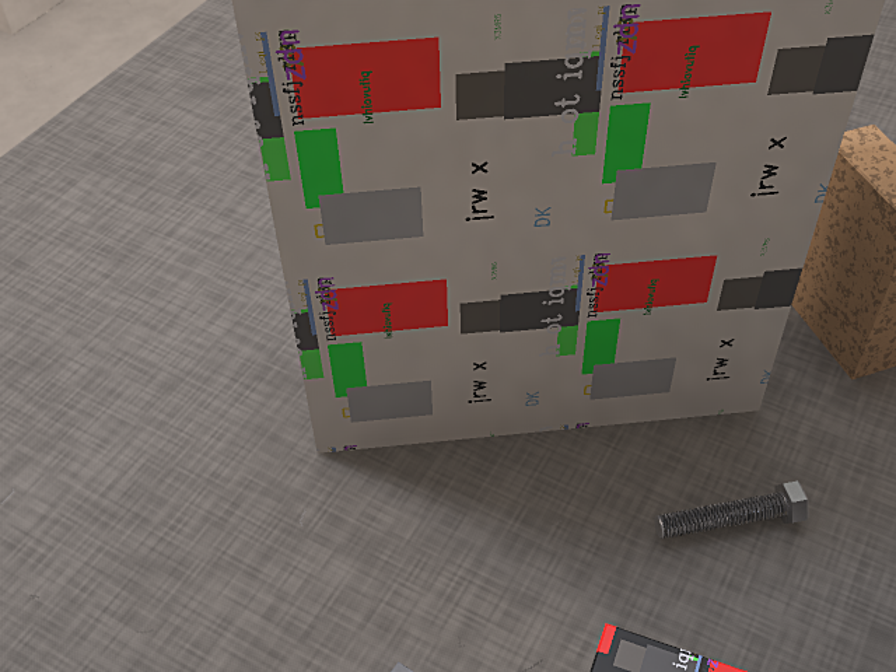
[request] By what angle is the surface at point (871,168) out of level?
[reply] 1 deg
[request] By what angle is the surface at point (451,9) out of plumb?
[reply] 0 deg
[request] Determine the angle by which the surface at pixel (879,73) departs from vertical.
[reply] 90 deg
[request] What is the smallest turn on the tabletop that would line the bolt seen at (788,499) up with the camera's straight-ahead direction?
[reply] 80 deg
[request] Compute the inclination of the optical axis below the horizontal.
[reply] 48 deg
